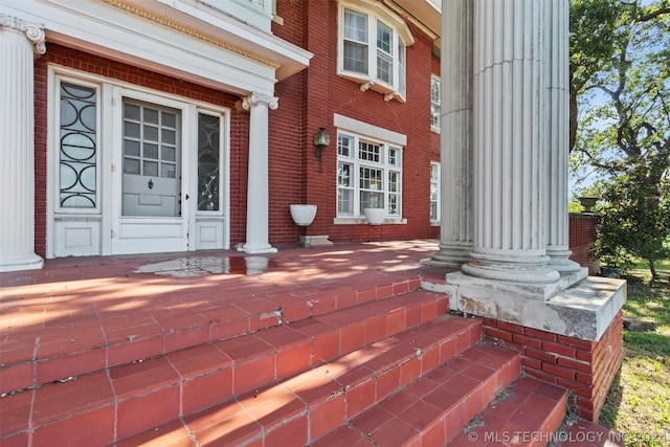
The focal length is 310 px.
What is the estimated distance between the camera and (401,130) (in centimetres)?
877

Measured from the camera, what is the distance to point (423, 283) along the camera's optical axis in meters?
2.97

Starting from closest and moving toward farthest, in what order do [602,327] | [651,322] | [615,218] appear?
[602,327] < [651,322] < [615,218]

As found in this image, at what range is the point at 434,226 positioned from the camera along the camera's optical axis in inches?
395

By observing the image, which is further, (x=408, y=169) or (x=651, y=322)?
(x=408, y=169)

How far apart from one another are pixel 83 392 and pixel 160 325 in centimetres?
45

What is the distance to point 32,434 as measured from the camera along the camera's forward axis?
3.44ft

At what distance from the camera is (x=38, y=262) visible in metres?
3.34

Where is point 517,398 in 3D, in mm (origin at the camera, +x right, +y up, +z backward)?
(1215, -1163, -2092)

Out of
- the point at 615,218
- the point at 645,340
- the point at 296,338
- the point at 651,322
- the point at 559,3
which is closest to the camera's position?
the point at 296,338

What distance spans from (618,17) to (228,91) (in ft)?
29.5

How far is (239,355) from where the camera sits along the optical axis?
1561 mm

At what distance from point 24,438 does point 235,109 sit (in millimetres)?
5384

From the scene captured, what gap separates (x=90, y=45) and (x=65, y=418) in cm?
433

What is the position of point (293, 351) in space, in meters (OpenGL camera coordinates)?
(-0.22, -0.69, -1.70)

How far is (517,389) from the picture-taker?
86.4 inches

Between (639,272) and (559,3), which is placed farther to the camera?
(639,272)

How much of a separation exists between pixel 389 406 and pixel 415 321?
844 millimetres

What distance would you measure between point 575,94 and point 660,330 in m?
6.81

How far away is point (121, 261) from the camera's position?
153 inches

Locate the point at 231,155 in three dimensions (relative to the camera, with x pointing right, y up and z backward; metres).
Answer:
(-1.83, 1.21, -5.59)

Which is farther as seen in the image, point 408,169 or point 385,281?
point 408,169

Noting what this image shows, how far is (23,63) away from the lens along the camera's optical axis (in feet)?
10.8
